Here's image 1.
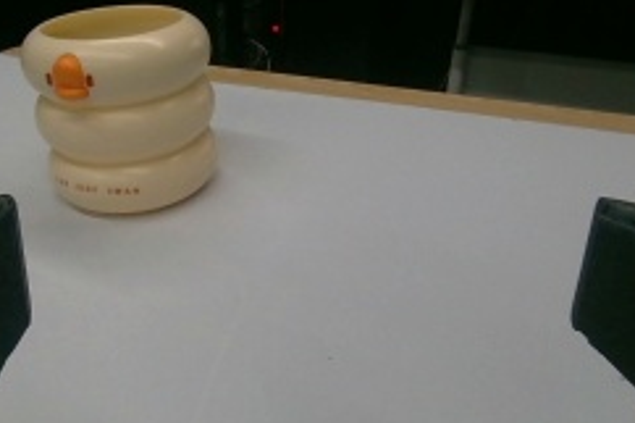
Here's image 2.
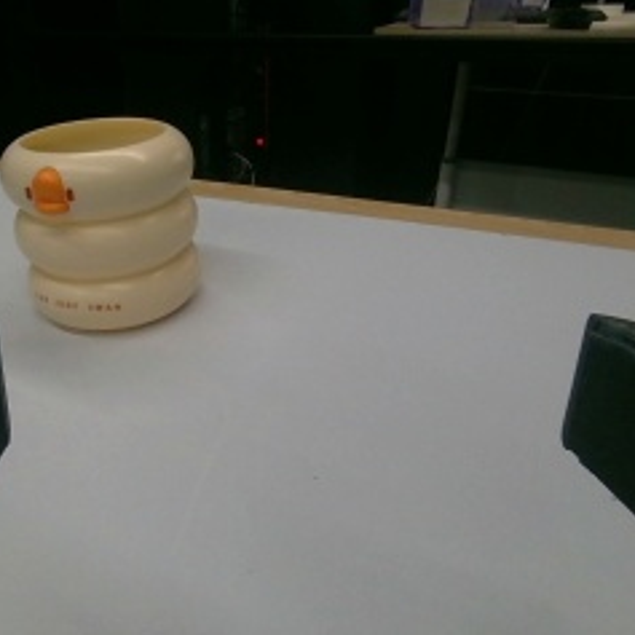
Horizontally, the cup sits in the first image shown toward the left.
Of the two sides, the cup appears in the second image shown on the left.
